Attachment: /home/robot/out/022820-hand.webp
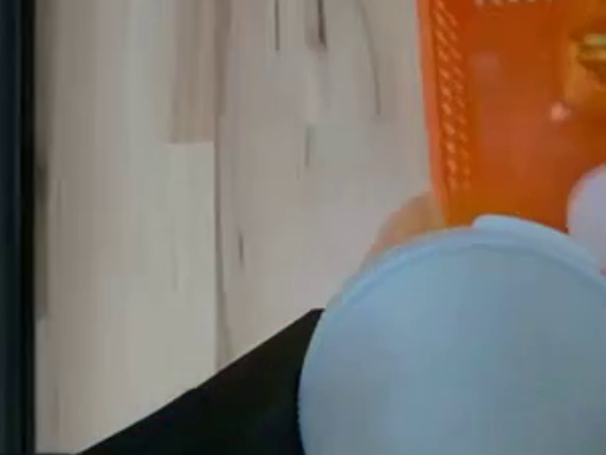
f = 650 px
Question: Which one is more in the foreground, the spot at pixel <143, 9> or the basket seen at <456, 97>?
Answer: basket seen at <456, 97>

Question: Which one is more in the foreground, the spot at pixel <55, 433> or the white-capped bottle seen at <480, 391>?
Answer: white-capped bottle seen at <480, 391>

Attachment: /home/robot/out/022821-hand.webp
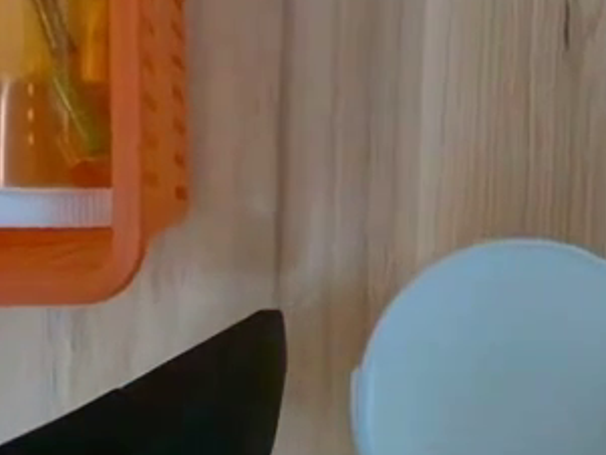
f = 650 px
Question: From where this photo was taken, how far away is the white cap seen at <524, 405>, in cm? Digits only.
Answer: 8.1

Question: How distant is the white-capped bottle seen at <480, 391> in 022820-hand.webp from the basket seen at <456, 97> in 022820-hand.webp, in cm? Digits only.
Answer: 19.7

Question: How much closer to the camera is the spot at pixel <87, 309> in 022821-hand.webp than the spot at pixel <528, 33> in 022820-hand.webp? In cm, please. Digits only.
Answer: 10.2

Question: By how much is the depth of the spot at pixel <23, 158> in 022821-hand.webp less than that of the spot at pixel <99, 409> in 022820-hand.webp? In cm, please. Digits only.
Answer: 19.4

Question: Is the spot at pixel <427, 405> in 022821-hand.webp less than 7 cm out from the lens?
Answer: No.

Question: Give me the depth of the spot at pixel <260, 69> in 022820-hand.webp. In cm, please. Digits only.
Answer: 30.7

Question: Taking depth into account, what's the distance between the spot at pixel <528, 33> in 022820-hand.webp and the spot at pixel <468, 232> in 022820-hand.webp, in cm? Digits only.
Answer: 22.0

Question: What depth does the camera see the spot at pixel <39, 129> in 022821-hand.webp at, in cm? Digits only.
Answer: 13.9

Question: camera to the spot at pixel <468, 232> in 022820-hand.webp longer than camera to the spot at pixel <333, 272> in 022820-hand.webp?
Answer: No.

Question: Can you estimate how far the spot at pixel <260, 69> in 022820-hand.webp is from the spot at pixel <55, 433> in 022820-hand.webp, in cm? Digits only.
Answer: 20.1

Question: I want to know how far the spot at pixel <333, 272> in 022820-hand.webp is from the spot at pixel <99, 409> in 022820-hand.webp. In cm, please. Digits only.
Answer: 13.3

